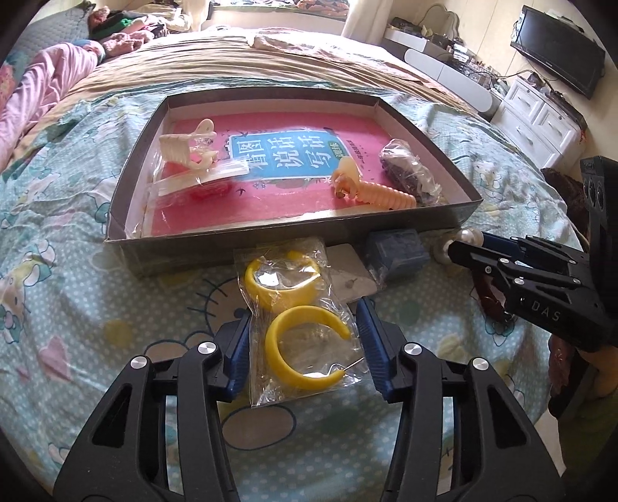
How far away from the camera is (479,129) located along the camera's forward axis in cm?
47.8

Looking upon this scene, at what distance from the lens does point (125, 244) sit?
0.323 feet

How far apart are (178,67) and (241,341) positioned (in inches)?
25.54

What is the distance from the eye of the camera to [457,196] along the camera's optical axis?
216 millimetres

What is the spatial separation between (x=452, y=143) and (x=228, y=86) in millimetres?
402

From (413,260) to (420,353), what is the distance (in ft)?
0.293

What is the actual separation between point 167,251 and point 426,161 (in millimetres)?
278

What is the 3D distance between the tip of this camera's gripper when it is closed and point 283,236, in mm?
43

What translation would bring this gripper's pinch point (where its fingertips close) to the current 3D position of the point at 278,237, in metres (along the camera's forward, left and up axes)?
(0.000, 0.016, 0.040)

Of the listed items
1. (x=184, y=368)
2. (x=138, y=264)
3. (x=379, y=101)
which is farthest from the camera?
(x=379, y=101)

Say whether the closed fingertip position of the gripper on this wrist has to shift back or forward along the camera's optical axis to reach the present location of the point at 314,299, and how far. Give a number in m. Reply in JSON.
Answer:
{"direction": "back", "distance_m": 0.024}

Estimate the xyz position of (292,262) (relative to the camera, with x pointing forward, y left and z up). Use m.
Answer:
(0.123, 0.008, -0.008)

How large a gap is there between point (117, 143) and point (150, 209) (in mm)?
152

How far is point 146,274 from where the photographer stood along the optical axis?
4.92 inches

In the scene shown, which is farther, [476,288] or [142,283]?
[476,288]

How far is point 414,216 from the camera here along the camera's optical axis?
16.0 centimetres

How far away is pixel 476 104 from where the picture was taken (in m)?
1.099

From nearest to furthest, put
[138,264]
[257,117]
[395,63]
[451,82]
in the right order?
[138,264] < [257,117] < [395,63] < [451,82]

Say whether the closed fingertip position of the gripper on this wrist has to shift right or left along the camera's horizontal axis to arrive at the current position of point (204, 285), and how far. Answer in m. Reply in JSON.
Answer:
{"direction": "left", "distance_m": 0.063}

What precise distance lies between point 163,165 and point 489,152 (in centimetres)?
57.1

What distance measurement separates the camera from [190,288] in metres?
0.130

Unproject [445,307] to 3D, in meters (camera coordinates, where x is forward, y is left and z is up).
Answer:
(0.154, -0.103, -0.046)

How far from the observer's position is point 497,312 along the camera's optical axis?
149 mm

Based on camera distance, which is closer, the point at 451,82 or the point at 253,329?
the point at 253,329

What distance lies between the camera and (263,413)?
0.299 feet

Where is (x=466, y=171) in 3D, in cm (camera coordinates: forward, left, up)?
(27.0, -22.3, 10.6)

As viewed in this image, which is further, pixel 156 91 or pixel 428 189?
pixel 156 91
